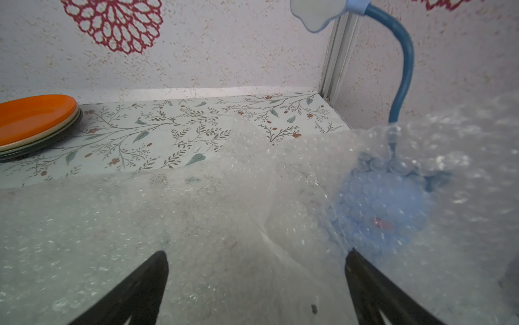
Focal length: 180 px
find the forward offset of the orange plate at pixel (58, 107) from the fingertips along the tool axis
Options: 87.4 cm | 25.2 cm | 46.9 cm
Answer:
25.2 cm
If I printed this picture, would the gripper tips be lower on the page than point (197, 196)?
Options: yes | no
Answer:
yes
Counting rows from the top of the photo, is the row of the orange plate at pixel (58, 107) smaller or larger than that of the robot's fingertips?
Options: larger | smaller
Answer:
smaller
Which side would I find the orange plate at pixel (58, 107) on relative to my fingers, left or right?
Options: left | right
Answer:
left
